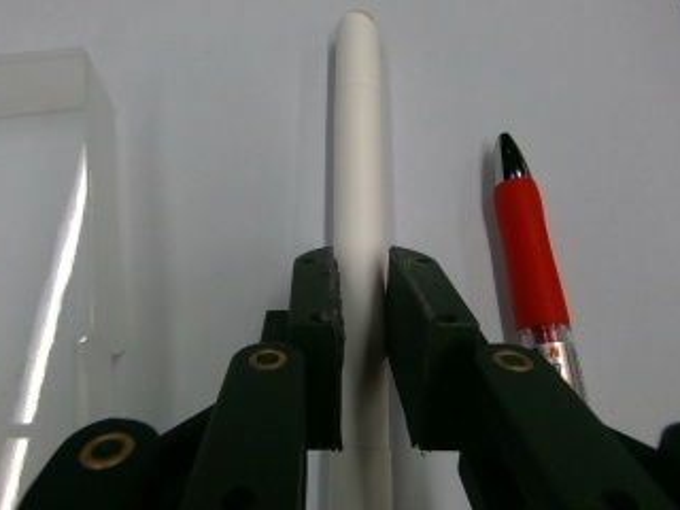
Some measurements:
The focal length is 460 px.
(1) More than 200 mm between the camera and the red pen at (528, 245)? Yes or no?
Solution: No.
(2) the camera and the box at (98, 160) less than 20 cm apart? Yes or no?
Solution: Yes.
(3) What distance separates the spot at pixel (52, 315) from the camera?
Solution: 108 mm.
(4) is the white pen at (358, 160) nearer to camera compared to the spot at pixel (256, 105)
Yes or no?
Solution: Yes.
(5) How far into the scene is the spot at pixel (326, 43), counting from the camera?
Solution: 145 mm.
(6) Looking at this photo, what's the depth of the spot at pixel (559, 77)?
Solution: 147 mm.
